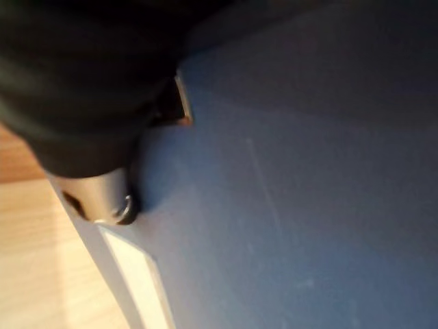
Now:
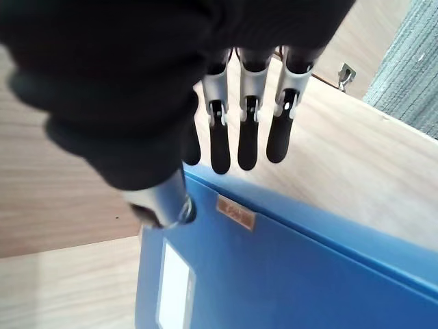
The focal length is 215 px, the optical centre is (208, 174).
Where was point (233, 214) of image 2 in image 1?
moved
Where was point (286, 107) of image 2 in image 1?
moved
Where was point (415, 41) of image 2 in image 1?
out of view
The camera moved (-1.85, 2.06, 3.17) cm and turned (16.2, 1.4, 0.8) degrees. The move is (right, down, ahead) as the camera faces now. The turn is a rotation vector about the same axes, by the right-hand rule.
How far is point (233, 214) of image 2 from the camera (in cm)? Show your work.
Same point in image 1: it moved, so can't triangulate
Depth by eye ≈ 13.9 cm
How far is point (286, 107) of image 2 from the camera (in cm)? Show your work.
Same point in image 1: it moved, so can't triangulate
Depth by eye ≈ 12.6 cm
